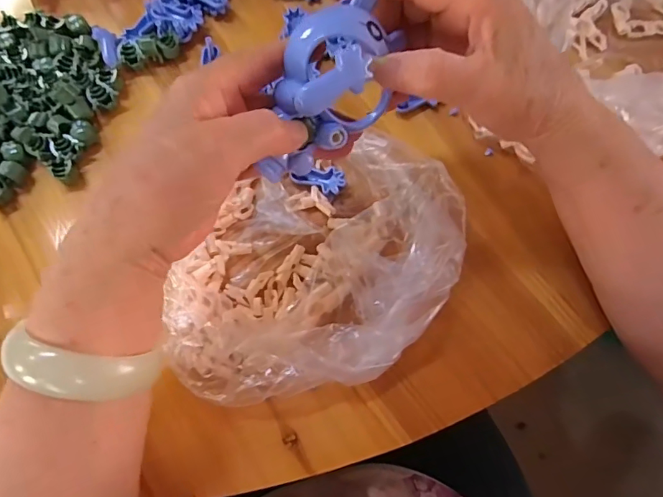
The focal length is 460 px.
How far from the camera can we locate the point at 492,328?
0.987 feet

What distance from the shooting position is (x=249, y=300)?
0.296 metres

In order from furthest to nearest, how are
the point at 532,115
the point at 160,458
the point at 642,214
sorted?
the point at 160,458, the point at 642,214, the point at 532,115

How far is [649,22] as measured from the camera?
373 mm

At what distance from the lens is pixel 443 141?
342 millimetres

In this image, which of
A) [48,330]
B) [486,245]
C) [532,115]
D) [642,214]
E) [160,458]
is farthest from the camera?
[486,245]

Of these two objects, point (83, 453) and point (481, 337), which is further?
point (481, 337)

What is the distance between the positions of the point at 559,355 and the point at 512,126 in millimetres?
155

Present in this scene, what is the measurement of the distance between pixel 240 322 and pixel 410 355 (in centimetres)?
11.1

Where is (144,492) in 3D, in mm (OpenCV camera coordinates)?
(-112, 147, 267)

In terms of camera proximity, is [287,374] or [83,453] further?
[287,374]

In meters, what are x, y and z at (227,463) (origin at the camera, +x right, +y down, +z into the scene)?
(-0.063, 0.132, 0.273)

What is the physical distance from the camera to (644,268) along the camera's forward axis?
254 millimetres

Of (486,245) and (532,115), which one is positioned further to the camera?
(486,245)

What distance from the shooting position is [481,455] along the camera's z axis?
0.492 m

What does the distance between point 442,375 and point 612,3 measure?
0.329 m

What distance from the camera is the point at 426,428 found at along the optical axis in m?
0.281

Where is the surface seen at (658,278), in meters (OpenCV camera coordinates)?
(0.177, 0.017, 0.253)

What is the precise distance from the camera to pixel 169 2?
0.367 meters

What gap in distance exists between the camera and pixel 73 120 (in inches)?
13.05

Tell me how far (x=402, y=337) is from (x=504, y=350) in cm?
7.5

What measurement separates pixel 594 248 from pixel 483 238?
0.228 feet

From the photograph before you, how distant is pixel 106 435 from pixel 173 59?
288 millimetres
